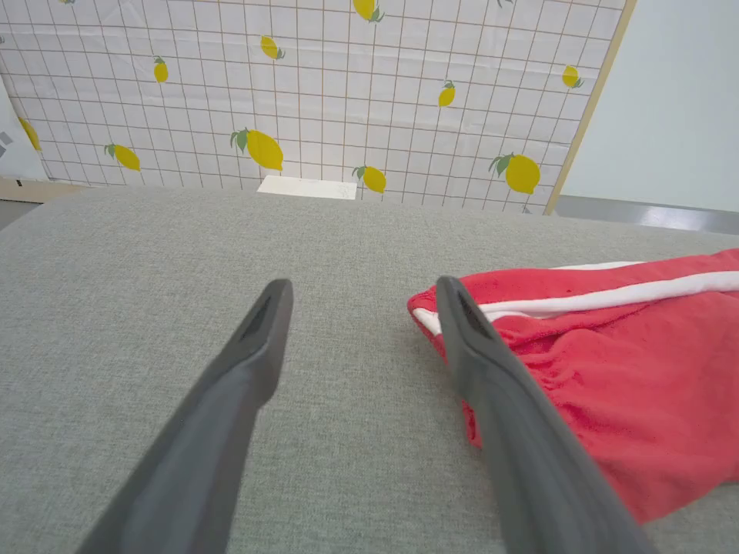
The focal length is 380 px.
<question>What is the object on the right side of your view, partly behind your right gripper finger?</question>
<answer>A red cloth with white stripes</answer>
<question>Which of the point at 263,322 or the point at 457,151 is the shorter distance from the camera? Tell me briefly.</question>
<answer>The point at 263,322 is nearer.</answer>
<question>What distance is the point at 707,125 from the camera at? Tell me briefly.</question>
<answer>0.950 meters, roughly.</answer>
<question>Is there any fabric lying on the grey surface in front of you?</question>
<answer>Yes, a piece of fabric is lying on the surface.</answer>
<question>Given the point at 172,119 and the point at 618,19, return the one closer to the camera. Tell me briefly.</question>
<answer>It looks like the point at 618,19 is nearer.</answer>
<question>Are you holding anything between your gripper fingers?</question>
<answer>No, there is nothing gripped between my fingers.</answer>
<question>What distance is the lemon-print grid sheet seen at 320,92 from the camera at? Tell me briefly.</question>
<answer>Roughly 0.760 meters.</answer>
